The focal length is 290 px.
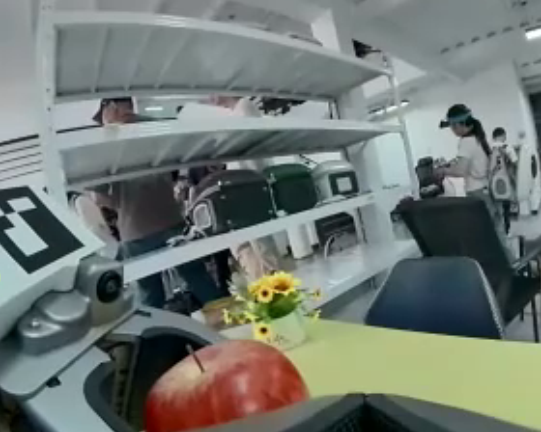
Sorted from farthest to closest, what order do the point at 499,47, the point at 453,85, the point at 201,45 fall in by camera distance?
1. the point at 453,85
2. the point at 499,47
3. the point at 201,45

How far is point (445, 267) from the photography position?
2.492 ft

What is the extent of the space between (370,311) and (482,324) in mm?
367

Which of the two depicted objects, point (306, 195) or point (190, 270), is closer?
point (306, 195)

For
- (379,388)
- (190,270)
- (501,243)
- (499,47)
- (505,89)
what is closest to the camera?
(379,388)

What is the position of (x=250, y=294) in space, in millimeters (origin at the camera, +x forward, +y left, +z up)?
(632, 48, -167)

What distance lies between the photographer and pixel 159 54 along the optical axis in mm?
1307

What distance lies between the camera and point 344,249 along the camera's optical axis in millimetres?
2413

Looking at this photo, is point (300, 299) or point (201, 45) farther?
point (201, 45)

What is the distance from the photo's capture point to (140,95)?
1.630m

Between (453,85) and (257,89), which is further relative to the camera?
(453,85)

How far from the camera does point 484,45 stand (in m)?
3.374

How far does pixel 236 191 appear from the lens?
1245 mm

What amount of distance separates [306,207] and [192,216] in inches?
21.72

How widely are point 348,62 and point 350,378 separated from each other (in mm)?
1829

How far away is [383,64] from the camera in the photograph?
6.442 feet

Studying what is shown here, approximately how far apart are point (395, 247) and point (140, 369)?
2.070m

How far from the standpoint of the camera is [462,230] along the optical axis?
3.234 feet

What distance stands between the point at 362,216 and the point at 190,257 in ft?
5.867

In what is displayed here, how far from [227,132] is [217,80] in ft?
2.246

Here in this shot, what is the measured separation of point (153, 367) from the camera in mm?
180

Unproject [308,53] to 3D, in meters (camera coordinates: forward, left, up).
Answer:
(1.556, -0.167, 0.909)

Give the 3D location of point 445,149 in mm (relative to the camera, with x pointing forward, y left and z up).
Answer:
(4785, -3164, 1351)
